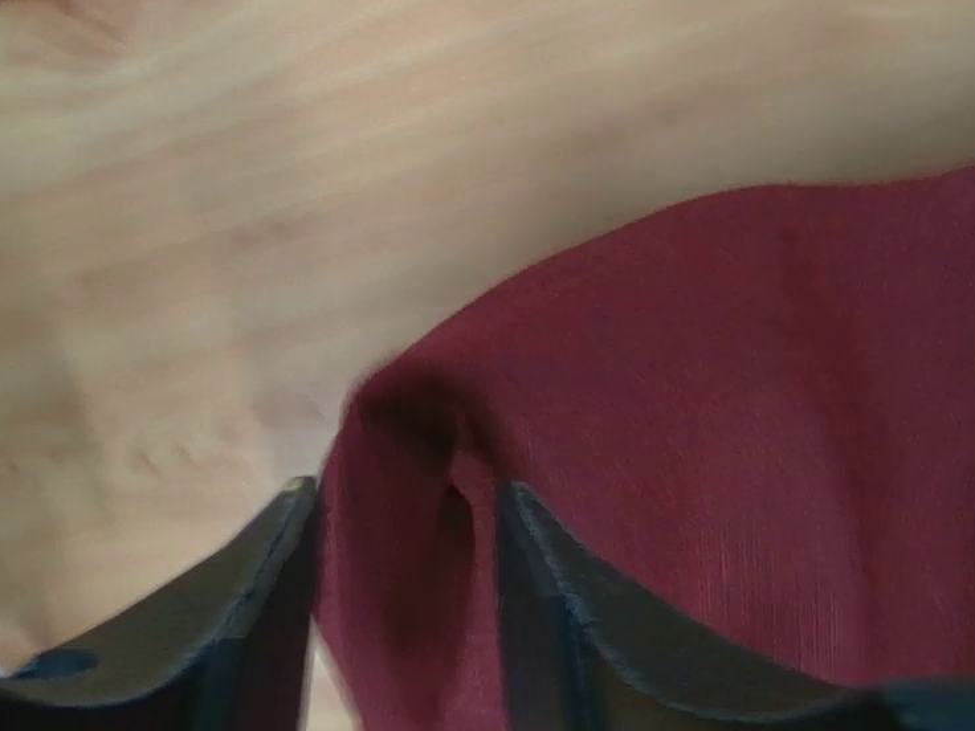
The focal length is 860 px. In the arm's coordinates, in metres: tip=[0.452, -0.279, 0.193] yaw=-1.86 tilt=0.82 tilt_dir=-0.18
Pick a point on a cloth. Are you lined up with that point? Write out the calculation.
Cloth: at (863, 403)
Going straight down, the gripper lands at: (461, 418)
Error right in the image ≈ 0.137 m
Error up in the image ≈ 0.007 m
Image right, in the arm's axes = (cos(yaw), sin(yaw)) = (cos(-1.86), sin(-1.86)) = (-0.285, -0.958)
Image up, in the arm's axes = (-sin(yaw), cos(yaw)) = (0.958, -0.285)
Move = error right · image right + error up · image up = 0.137 · (-0.285, -0.958) + 0.007 · (0.958, -0.285) = (-0.032, -0.133) m
Goal = tip + move = (0.452, -0.279) + (-0.032, -0.133) = (0.420, -0.412) m
Length of the move = √((-0.032)² + (-0.133)²) = 0.137 m
Lined up (within 0.02 m)? 0.137 ≥ 0.02, so no
